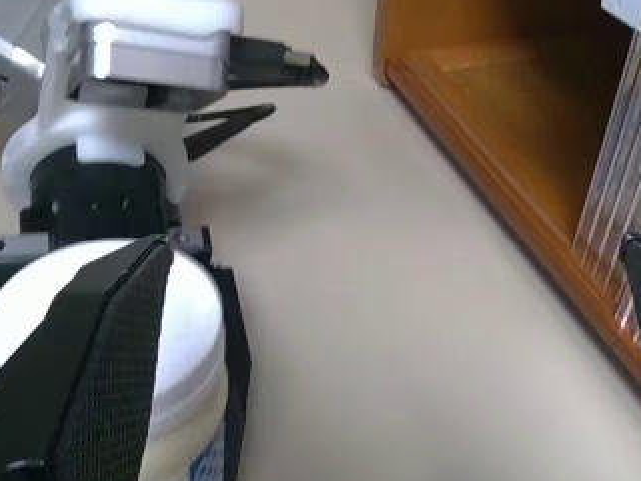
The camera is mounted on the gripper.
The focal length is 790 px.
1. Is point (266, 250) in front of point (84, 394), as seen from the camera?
No
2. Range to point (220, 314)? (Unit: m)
Approximately 0.201m
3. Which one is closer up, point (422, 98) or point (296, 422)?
Point (296, 422)
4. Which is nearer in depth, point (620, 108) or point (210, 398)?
Point (210, 398)
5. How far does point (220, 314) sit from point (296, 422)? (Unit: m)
Approximately 0.122m
